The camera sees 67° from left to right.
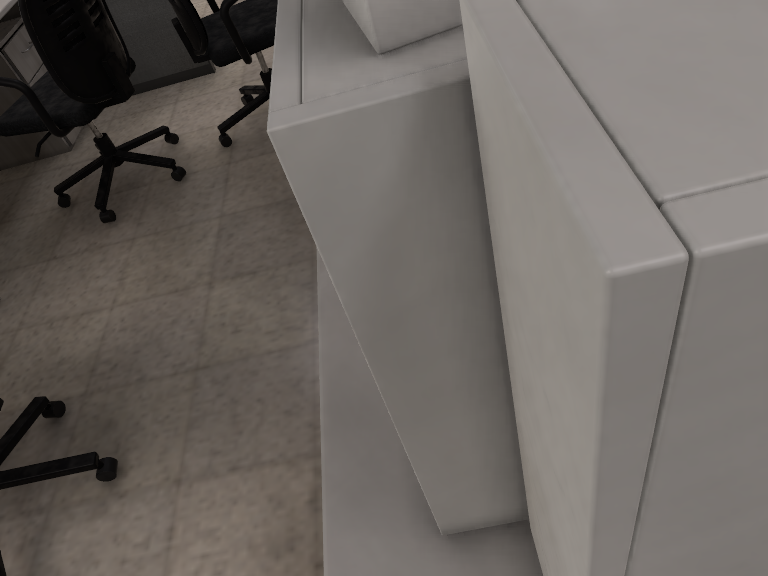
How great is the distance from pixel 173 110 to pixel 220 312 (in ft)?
5.696

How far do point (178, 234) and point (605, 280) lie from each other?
252.3 centimetres

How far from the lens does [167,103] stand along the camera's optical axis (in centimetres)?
337.3

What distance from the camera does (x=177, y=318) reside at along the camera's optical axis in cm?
211.1

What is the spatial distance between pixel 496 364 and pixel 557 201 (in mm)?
307

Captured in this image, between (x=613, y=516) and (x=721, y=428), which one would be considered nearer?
(x=721, y=428)

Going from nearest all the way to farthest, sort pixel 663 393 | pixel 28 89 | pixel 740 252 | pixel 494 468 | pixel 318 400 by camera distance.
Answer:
pixel 740 252 → pixel 663 393 → pixel 494 468 → pixel 318 400 → pixel 28 89

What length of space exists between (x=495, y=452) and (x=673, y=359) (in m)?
0.418

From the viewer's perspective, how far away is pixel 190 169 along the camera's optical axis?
9.205 ft

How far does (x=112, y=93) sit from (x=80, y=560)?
1.782 meters

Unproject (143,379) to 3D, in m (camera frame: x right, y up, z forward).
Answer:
(-0.802, -0.305, 1.947)

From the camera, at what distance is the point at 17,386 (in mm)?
2065

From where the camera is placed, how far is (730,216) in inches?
4.86

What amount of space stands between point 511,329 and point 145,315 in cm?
205.8

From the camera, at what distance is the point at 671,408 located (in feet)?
0.533

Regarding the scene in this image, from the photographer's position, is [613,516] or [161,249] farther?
[161,249]

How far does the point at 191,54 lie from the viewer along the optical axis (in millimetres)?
2546

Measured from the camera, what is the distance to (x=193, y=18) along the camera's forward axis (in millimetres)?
2276

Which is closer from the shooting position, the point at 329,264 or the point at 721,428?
the point at 721,428

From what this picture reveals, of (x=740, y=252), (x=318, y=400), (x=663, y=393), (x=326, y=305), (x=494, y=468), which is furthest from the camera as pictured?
(x=318, y=400)

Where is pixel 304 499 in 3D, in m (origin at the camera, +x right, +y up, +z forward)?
(-0.208, -0.552, 1.525)

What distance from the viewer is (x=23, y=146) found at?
10.473 ft

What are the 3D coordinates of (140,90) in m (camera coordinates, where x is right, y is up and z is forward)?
(-1.478, 1.199, 3.545)
